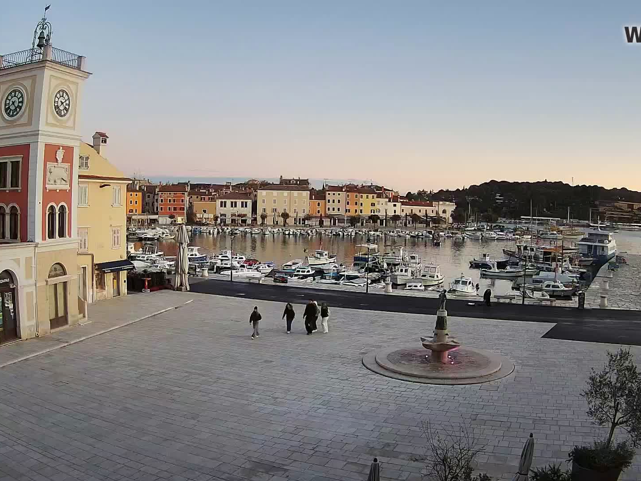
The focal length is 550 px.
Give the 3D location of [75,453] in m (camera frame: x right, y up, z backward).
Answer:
(-4.05, -3.51, -9.03)

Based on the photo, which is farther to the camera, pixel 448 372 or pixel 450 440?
pixel 448 372

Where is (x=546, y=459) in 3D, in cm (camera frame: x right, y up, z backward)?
(344, -333, -840)

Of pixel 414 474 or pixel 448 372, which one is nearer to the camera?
pixel 414 474

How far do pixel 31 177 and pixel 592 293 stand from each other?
3193 centimetres

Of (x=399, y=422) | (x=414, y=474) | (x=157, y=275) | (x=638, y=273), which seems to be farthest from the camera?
(x=638, y=273)

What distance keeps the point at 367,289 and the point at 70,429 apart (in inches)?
778

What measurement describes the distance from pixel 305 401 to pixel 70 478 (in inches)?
182

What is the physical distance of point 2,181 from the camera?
719 inches

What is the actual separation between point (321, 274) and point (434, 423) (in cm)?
4094

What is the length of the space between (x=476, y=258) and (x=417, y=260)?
20.3m

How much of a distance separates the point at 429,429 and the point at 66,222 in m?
14.3

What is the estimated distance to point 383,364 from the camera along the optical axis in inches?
531

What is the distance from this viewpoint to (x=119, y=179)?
25293 millimetres

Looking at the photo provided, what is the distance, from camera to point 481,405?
1090 cm

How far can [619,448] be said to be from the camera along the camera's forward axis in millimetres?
6842

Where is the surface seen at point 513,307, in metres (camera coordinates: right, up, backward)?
(7.99, -2.77, -22.90)

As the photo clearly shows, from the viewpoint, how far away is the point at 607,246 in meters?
67.3

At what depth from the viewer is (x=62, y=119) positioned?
1821 cm

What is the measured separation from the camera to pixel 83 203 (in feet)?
77.3

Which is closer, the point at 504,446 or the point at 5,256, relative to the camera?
the point at 504,446

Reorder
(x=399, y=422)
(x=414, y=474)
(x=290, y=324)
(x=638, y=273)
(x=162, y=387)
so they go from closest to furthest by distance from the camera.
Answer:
(x=414, y=474) → (x=399, y=422) → (x=162, y=387) → (x=290, y=324) → (x=638, y=273)

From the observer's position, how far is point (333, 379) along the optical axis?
12.8 m
